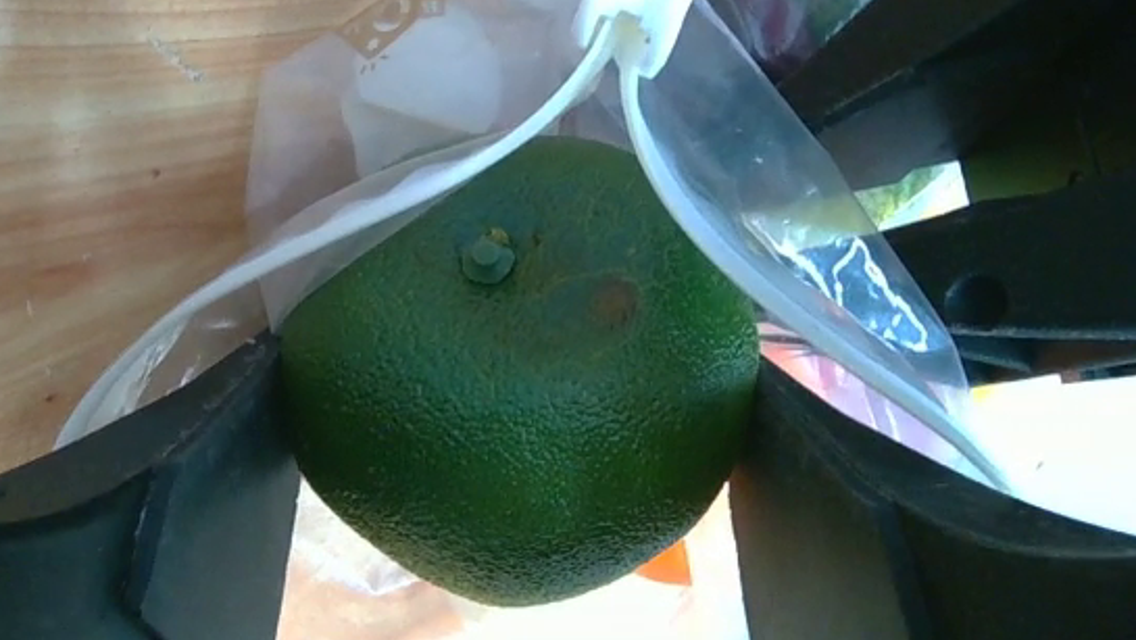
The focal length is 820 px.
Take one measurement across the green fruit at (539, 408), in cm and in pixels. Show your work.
Physical span ≈ 5.7 cm
Edge pixels: (410, 225), (647, 560)
Span in pixels = √((647 − 410)² + (560 − 225)²) = 410 px
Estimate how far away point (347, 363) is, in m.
0.109
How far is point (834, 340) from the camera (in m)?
0.110
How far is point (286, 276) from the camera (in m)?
0.119
